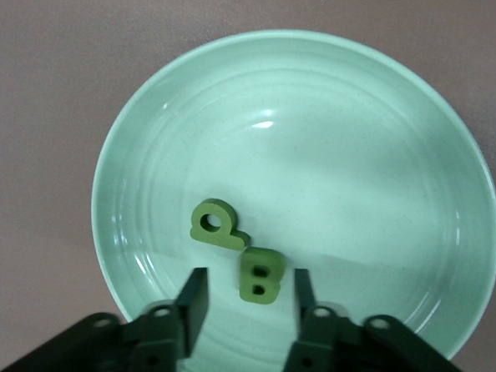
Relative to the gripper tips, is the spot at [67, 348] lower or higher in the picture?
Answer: Lower.
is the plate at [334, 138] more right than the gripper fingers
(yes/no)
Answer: Yes.
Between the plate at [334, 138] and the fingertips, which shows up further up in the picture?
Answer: The plate at [334, 138].
